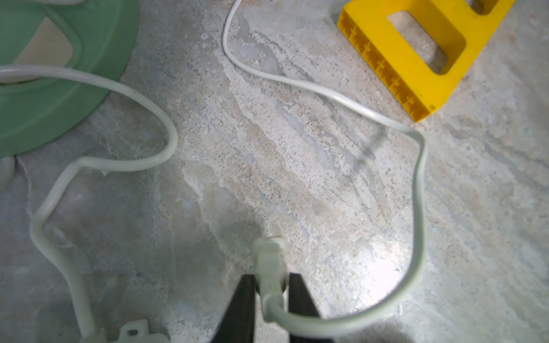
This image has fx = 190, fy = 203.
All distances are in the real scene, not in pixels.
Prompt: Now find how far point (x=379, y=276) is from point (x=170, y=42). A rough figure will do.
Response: 9in

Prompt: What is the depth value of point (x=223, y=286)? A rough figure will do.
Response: 5in

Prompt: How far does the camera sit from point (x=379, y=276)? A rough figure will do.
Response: 5in

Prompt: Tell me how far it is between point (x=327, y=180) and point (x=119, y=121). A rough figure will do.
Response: 6in

